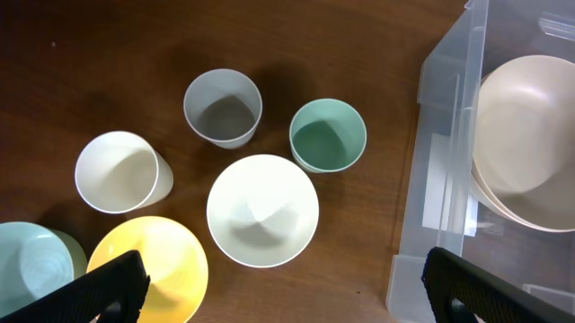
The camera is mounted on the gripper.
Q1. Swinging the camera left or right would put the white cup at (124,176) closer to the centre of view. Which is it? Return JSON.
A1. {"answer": "left"}

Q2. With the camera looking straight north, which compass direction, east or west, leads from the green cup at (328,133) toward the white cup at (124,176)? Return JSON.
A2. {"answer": "west"}

